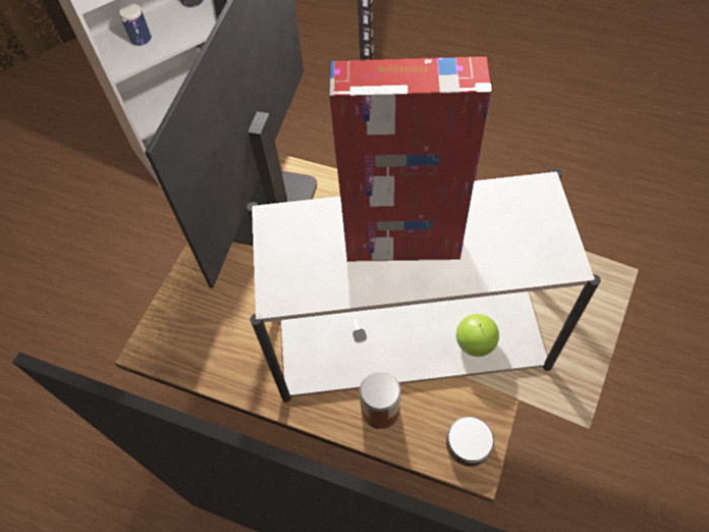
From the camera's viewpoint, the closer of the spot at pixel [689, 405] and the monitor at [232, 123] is the monitor at [232, 123].
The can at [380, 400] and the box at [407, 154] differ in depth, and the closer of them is the box.
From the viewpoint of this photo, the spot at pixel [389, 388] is 44.1 inches away.
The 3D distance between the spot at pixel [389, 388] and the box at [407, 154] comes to 19.1 inches.
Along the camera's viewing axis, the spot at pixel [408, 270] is 38.7 inches out.
